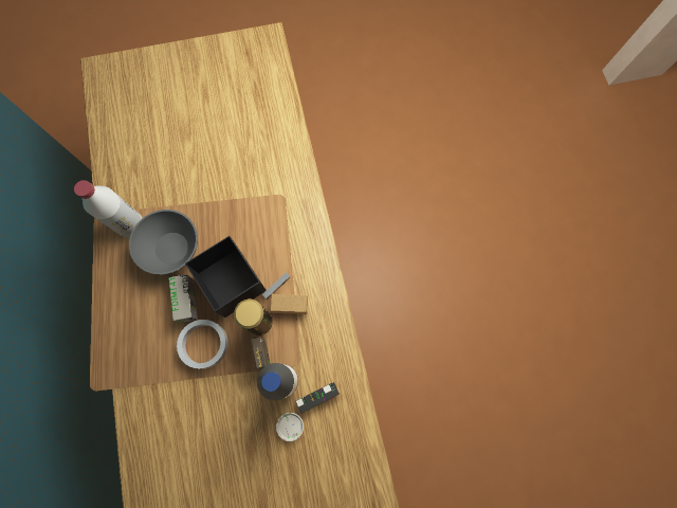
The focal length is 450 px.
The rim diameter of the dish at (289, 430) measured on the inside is 4.9 cm.
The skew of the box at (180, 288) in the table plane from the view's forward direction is 14 deg.
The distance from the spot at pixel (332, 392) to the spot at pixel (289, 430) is 11.1 cm.
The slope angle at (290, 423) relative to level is 0 deg.
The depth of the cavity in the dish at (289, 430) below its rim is 0.7 cm.
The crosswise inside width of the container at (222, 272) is 9.7 cm.
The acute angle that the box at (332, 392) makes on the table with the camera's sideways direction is 26 deg.
